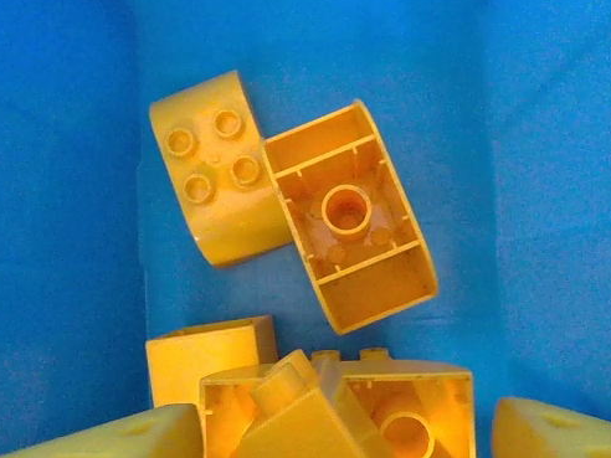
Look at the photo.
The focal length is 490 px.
The spot at pixel <399, 323> sits 16.4cm from the camera.
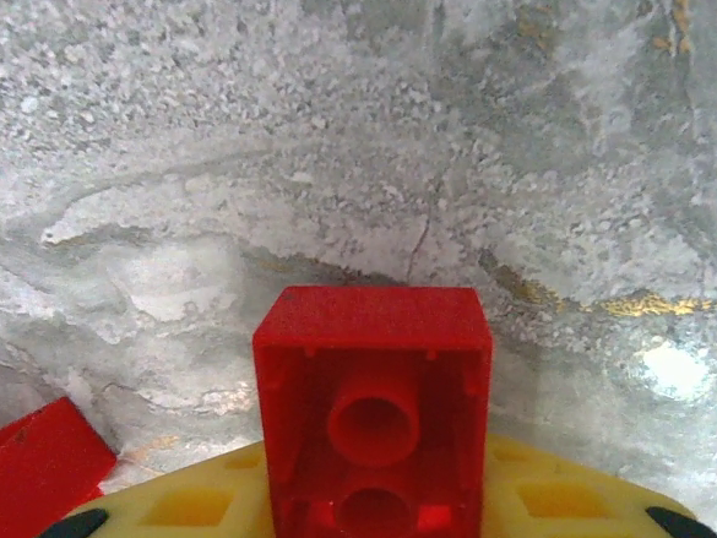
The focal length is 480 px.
The spot at pixel <158, 514> sits 6.6cm from the camera.
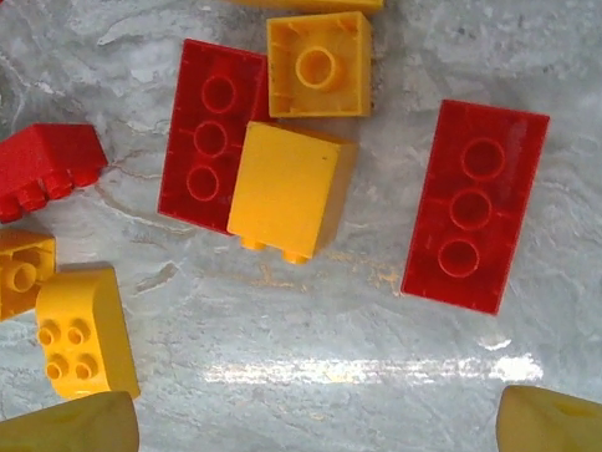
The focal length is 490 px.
The spot at pixel <15, 247> sits 21.0cm from the camera.
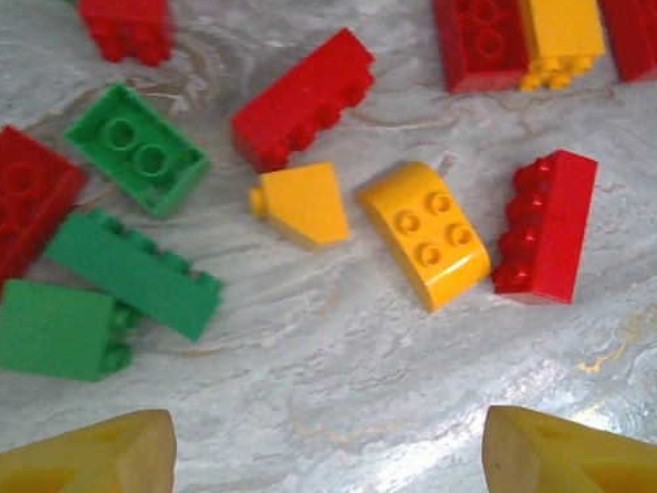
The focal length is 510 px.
The spot at pixel <355, 362> sits 22.5cm from the camera.
